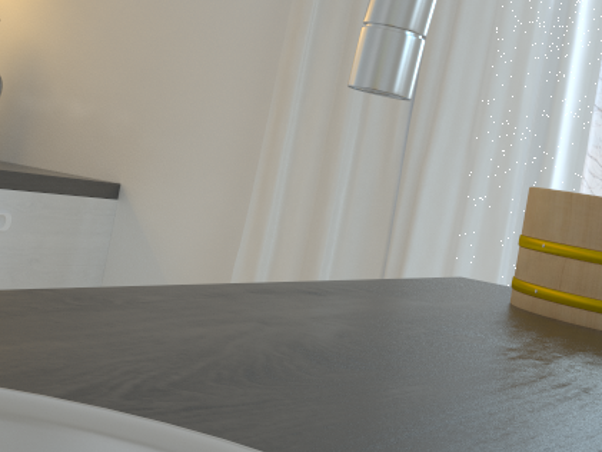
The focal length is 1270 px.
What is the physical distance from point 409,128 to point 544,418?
2163 millimetres

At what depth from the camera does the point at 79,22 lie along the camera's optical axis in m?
3.29

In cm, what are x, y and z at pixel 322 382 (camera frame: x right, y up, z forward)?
(1, -8, 68)

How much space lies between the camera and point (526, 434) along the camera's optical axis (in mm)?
628

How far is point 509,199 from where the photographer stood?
2.72m

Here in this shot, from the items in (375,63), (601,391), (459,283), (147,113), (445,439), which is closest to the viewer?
(375,63)

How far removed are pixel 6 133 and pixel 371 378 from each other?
278cm

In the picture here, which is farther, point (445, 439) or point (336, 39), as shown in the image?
point (336, 39)

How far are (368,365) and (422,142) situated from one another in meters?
2.06

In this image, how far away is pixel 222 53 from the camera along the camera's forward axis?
313cm

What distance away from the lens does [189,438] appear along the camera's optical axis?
48cm

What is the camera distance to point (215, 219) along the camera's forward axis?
312 cm

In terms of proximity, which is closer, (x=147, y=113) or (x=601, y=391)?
(x=601, y=391)

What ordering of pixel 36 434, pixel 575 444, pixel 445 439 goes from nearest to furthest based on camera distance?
pixel 36 434 < pixel 445 439 < pixel 575 444

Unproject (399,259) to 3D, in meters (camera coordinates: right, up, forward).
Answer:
(0.22, -0.07, 2.80)

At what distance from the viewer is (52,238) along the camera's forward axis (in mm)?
3003

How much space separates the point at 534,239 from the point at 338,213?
149 centimetres

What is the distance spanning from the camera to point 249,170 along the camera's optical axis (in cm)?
309

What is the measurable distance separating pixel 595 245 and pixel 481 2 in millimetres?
1548

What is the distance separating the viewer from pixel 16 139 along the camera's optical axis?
335 cm

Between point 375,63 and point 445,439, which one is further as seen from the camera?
point 445,439

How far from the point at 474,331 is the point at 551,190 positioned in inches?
14.0

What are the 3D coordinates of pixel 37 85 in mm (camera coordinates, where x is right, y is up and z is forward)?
(-682, 368, 3333)
